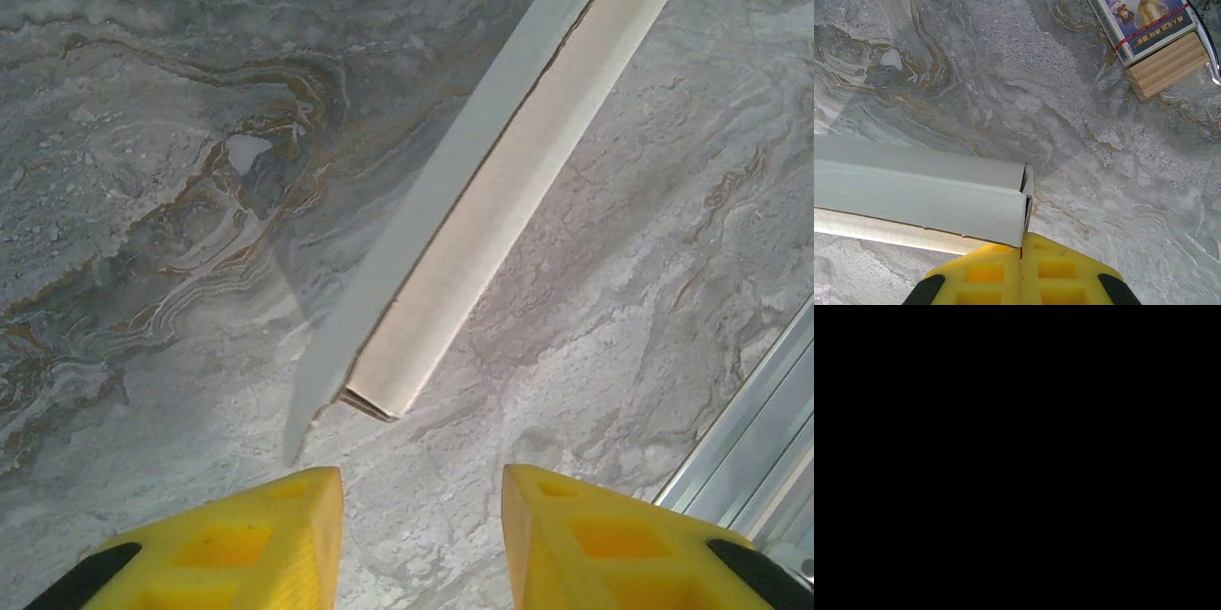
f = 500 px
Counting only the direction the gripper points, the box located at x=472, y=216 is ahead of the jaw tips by 0.052m.
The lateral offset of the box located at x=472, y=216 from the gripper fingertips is 0.013m to the right.
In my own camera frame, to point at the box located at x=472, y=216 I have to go up.
